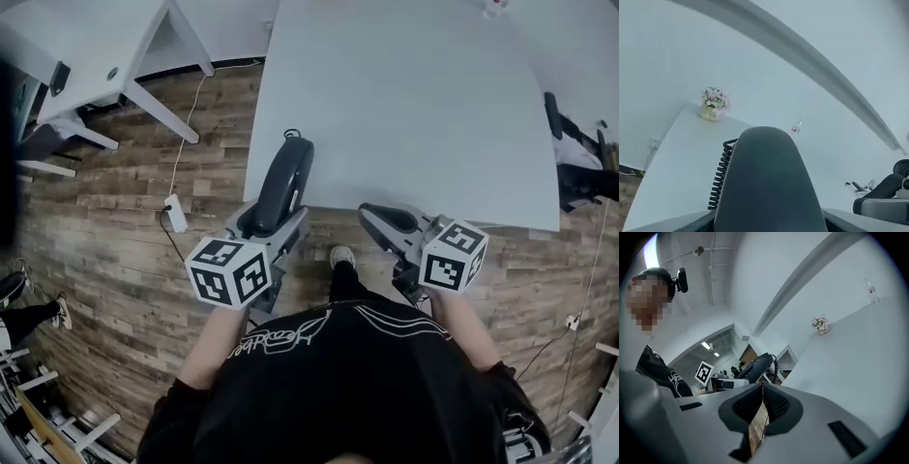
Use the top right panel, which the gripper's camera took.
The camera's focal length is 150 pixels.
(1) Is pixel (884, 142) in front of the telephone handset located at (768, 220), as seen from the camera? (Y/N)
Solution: N
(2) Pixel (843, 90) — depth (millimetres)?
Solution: Depth: 1365 mm.
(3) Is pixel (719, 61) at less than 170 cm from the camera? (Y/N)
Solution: Y
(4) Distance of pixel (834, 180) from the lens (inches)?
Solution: It's 32.7 in away.
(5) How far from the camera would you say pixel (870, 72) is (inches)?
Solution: Somewhere near 48.7 in.
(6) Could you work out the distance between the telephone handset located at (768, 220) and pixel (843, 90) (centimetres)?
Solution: Roughly 155.0 cm.
